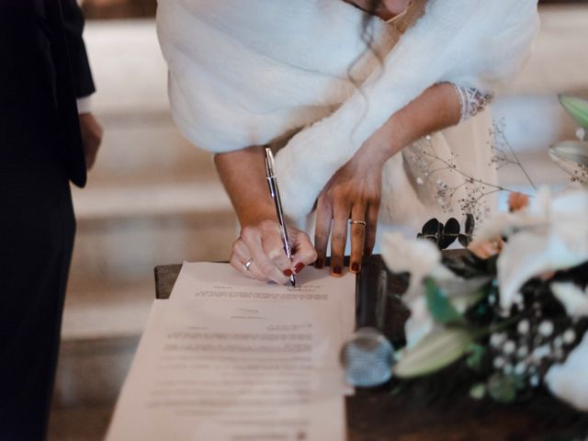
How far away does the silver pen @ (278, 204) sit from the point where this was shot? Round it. 111 centimeters
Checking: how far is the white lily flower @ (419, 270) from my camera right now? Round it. 84 centimeters
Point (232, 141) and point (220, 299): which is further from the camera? point (232, 141)
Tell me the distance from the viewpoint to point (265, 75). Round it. 127 centimeters
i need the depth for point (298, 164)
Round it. 124 centimeters
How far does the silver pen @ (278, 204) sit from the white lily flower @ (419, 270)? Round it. 30 centimeters
